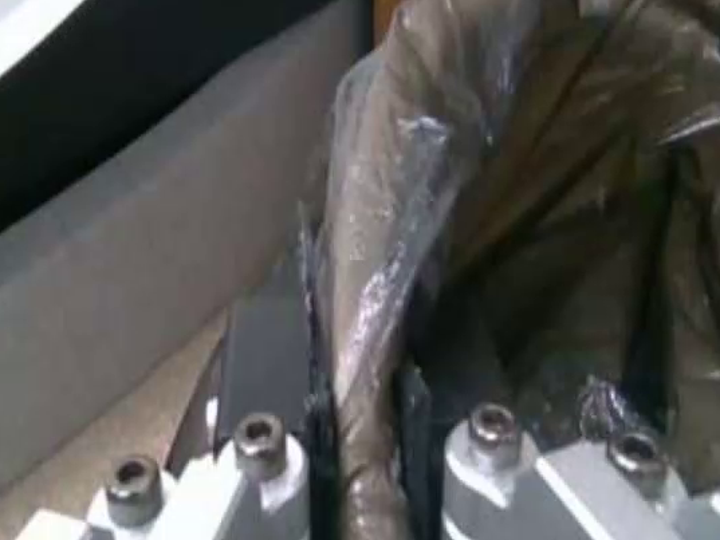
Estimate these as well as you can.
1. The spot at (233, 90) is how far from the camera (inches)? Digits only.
27.6
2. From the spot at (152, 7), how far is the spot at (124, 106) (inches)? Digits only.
3.1
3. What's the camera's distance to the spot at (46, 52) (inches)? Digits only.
20.3
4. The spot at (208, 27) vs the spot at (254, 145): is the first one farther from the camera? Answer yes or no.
No.
